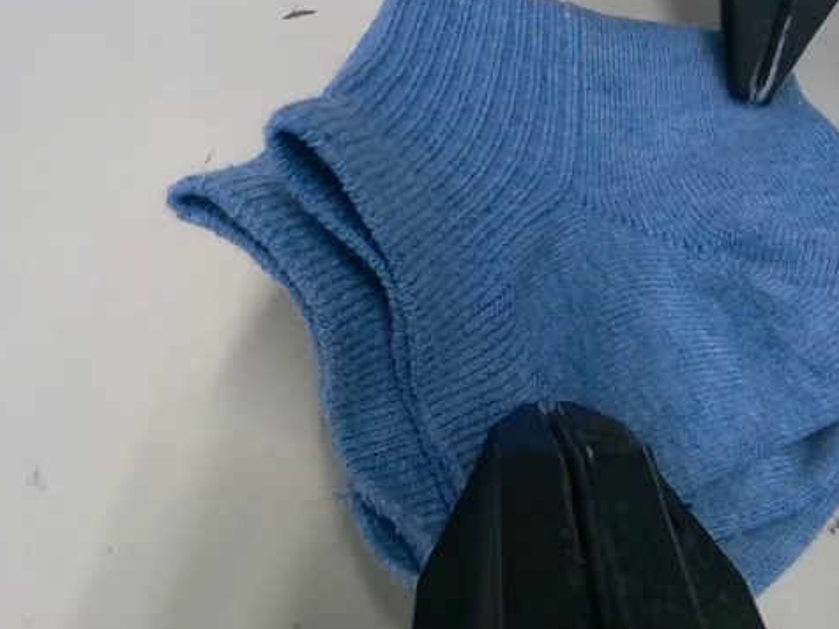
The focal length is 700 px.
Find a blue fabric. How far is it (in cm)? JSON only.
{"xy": [529, 204], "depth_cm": 11.3}
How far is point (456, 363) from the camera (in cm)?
9.6
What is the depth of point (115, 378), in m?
0.120
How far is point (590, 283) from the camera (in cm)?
11.0
